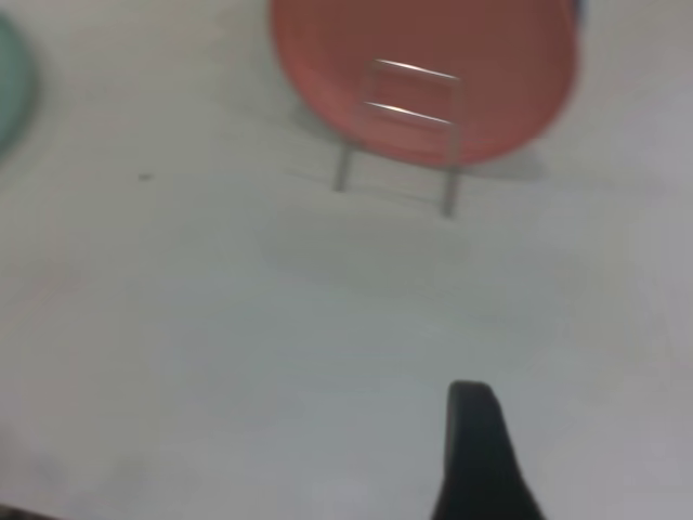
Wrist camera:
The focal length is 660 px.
Q: Camera distance of the surface at x=44, y=184? Roughly is fine. Tell me briefly.
A: Roughly 20 in from the viewpoint.
Q: Depth to the surface at x=488, y=157, please. Roughly is fine. Tell me briefly.
A: 19 in, roughly.
Q: depth from camera for the surface at x=248, y=252
Roughly is fine. Answer in a sentence.
A: The camera is 19 in from the surface at x=248, y=252.
Q: Please estimate how far the surface at x=235, y=189 lies from the surface at x=211, y=405. Roughly is fine. Tell me briefly.
A: Close to 7 in.
Q: Say how far the surface at x=488, y=157 is from the surface at x=248, y=252. Roughly is fine. Tell me briefly.
A: 7 in
Q: Tell me which of the surface at x=164, y=486 and the surface at x=283, y=51 sits nearer to the lens. Answer in a sentence.
A: The surface at x=164, y=486 sits closer.
Q: Range to the surface at x=211, y=405? Roughly is fine. Tell me briefly.
A: Approximately 17 in.
Q: Find the distance between the surface at x=235, y=189 and the camera. Roughly is fine. Answer in a sentence.
A: The surface at x=235, y=189 sits about 20 in away.
